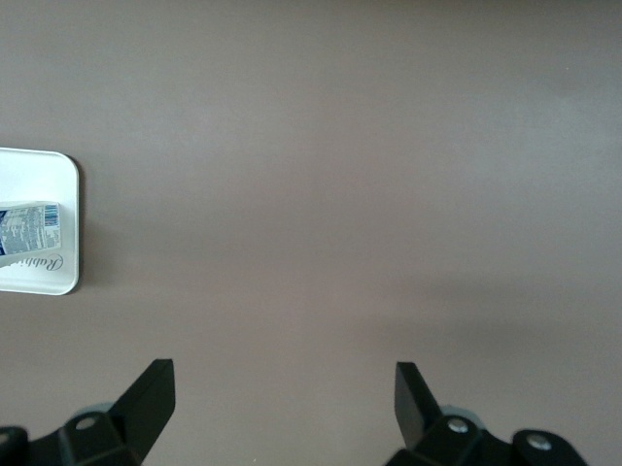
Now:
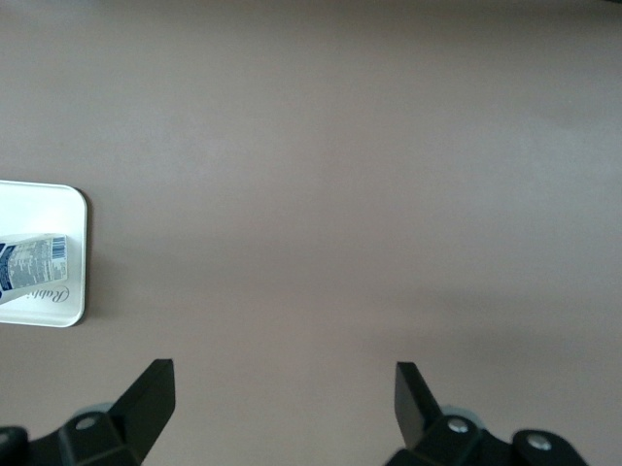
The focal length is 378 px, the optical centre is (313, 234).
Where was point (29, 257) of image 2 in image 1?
[21, 224]
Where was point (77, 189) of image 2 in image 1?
[68, 156]
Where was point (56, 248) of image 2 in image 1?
[49, 215]
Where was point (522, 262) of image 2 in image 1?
[514, 231]
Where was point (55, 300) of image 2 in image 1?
[49, 268]
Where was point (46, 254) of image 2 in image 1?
[38, 222]
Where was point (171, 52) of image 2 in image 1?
[162, 15]
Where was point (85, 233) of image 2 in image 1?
[77, 201]
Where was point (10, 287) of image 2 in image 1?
[2, 253]
